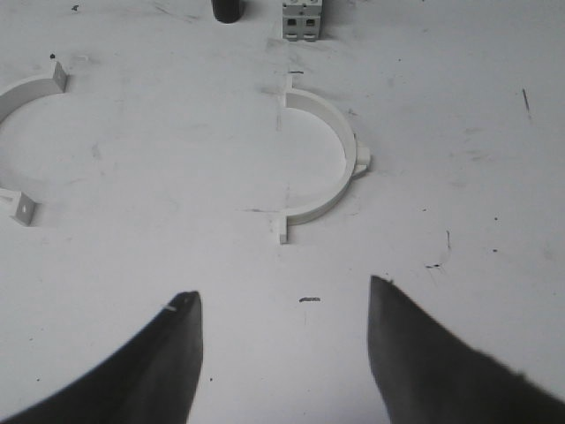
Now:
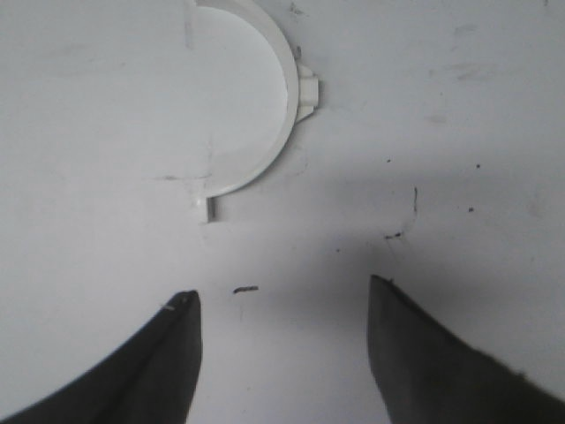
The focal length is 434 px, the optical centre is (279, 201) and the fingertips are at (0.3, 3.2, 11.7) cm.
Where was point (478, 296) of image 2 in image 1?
[510, 320]
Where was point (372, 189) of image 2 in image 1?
[413, 229]
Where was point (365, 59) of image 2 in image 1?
[403, 143]
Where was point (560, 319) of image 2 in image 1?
out of view
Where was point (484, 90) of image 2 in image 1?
[492, 168]
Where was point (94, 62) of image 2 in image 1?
[211, 134]
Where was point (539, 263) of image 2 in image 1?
[559, 297]
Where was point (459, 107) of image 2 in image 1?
[475, 178]
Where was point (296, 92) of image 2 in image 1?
[354, 155]
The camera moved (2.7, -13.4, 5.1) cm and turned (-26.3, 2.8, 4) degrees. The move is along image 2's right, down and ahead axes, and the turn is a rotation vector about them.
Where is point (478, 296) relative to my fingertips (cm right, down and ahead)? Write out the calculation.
In image 1: (510, 320)
Lens distortion: small
Corrected for the turn = (510, 320) rotated by (26.3, -2.8, -4) degrees = (482, 101)
Shift in y = 101 - 296 = -195 px
Pixels from centre = 101 - 201 = -100 px
Depth = (focal length × move down - pixels from centre × move ahead) / shift = (434 × (-13.4) - (-100) × 5.1) / (-195) = (-5815.6 - (-510)) / (-195) = -5305.6 / (-195) = 27.2 cm
Right of the camera = (x - centre x) × depth / focal length = (478 - 279) × 27.2 / 434 = 12.5 cm
Down from the camera = (y - centre y) × depth / focal length = (296 - 201) × 27.2 / 434 = 6.0 cm
Offset = (right, down, depth) - fingertips = (12.5, 6.0, 27.2) - (0.3, 3.2, 11.7) = (12.2, 2.8, 15.5) cm
If I closed now, would that point be between the fingertips? no
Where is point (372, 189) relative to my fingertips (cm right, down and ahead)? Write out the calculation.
In image 1: (413, 229)
Lens distortion: small
Corrected for the turn = (413, 229) rotated by (26.3, -2.8, -4) degrees = (394, 12)
Shift in y = 12 - 189 = -177 px
Pixels from centre = 12 - 201 = -189 px
Depth = (focal length × move down - pixels from centre × move ahead) / shift = (434 × (-13.4) - (-189) × 5.1) / (-177) = (-5815.6 - (-963.9)) / (-177) = -4851.7 / (-177) = 27.4 cm
Right of the camera = (x - centre x) × depth / focal length = (372 - 279) × 27.4 / 434 = 5.9 cm
Down from the camera = (y - centre y) × depth / focal length = (189 - 201) × 27.4 / 434 = -0.8 cm
Offset = (right, down, depth) - fingertips = (5.9, -0.8, 27.4) - (0.3, 3.2, 11.7) = (5.6, -4.0, 15.7) cm
If I closed now, would that point be between the fingertips? no
